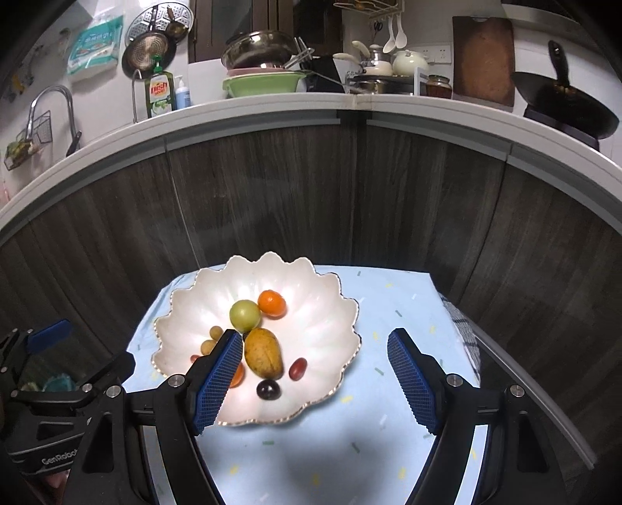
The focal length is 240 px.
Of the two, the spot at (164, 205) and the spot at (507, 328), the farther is the spot at (164, 205).
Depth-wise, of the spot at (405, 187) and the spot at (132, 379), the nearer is the spot at (132, 379).
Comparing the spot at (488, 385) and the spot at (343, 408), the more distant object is the spot at (488, 385).
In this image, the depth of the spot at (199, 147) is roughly 38.7 cm.
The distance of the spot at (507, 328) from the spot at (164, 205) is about 70.4 cm.
